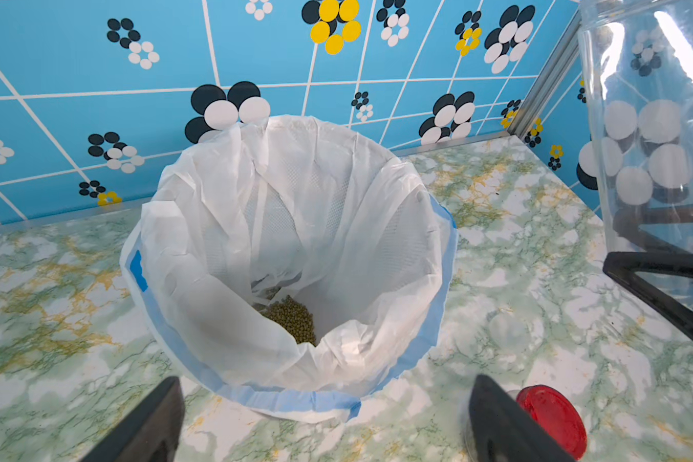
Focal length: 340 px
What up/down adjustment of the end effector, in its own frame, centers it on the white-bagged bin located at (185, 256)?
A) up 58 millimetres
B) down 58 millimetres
B) down 58 millimetres
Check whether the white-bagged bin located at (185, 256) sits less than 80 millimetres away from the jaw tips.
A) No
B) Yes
A) No
